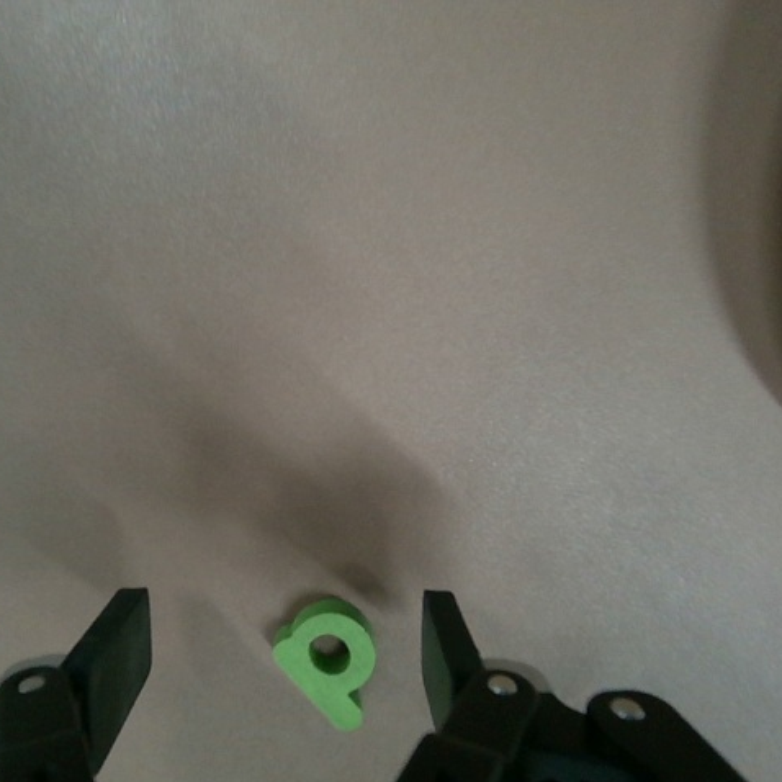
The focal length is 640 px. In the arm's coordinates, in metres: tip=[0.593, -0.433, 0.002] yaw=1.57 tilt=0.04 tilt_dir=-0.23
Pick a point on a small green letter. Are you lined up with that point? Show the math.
Small green letter: pixel (331, 678)
Going straight down, the gripper lands at: (284, 639)
Error right in the picture ~ 0.012 m
Error up in the picture ~ -0.009 m
Picture right, in the arm's axes = (cos(yaw), sin(yaw)) = (cos(1.57), sin(1.57)) = (0.001, 1.000)
Picture up, in the arm's axes = (-sin(yaw), cos(yaw)) = (-1.000, 0.001)
Move = error right * picture right + error up * picture up = 0.012 * (0.001, 1.000) + (-0.009) * (-1.000, 0.001) = (0.009, 0.012) m
Goal = tip + move = (0.593, -0.433) + (0.009, 0.012) = (0.602, -0.421) m
Length of the move = sqrt(0.009**2 + 0.012**2) = 0.015 m
Lined up (within 0.02 m)? 0.015 < 0.02, so yes
